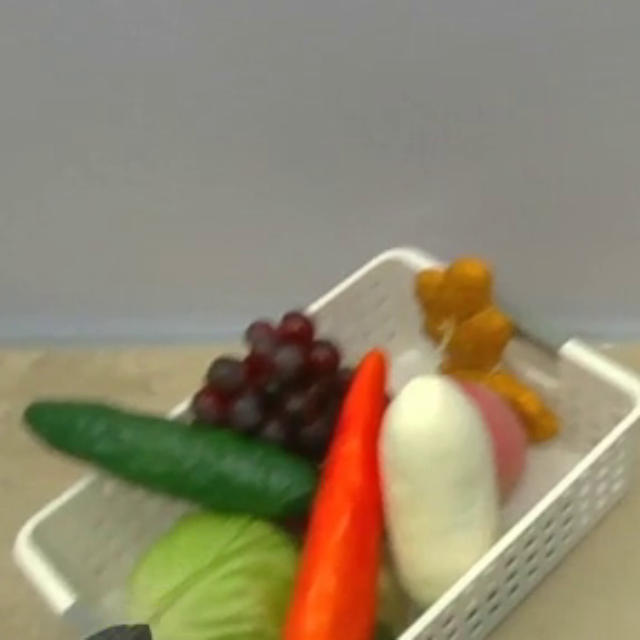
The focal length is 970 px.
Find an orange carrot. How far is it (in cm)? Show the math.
Pixel: (340, 569)
Edges: (312, 513), (382, 527)
Size in pixels = sqrt((382 - 312)^2 + (527 - 513)^2) = 71 px
Actual size: about 3.6 cm
Depth = focal length * actual size / size in pixels = 970 * 3.6 / 71 = 49.2 cm
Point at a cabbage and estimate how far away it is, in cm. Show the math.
Pixel: (215, 576)
Edges: (127, 588), (285, 617)
Size in pixels = sqrt((285 - 127)^2 + (617 - 588)^2) = 161 px
Actual size: about 8.1 cm
Depth = focal length * actual size / size in pixels = 970 * 8.1 / 161 = 48.8 cm
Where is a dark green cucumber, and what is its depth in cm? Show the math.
Pixel: (201, 464)
Edges: (26, 405), (310, 500)
Size in pixels = sqrt((310 - 26)^2 + (500 - 405)^2) = 299 px
Actual size: about 16.5 cm
Depth = focal length * actual size / size in pixels = 970 * 16.5 / 299 = 53.5 cm
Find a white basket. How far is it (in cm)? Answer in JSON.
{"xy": [83, 542], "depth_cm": 54.6}
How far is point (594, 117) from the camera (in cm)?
55.3
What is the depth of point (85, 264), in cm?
69.7
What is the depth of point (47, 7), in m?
0.544
